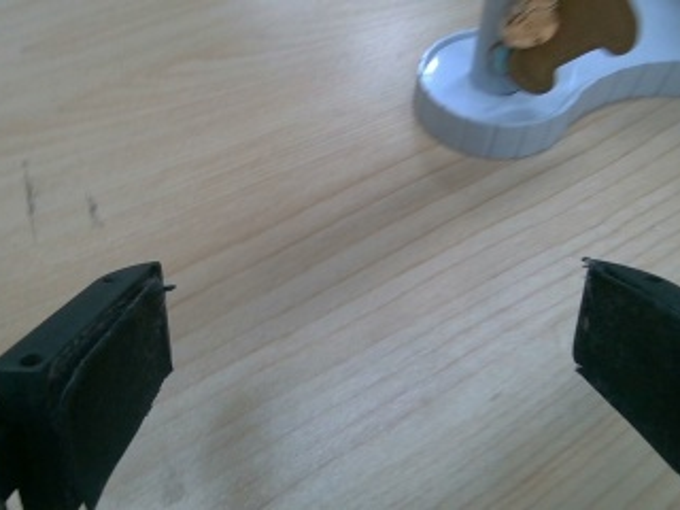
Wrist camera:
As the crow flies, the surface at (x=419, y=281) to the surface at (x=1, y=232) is 144 mm.
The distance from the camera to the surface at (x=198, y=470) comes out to 113 mm.
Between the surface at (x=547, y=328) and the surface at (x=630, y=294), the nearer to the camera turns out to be the surface at (x=630, y=294).
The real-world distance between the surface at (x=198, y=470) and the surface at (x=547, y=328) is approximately 102 mm.
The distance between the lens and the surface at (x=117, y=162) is 170 mm.
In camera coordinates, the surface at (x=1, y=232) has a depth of 154 mm.
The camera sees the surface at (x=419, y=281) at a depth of 142 mm.
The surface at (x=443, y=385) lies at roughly 124 mm from the camera.
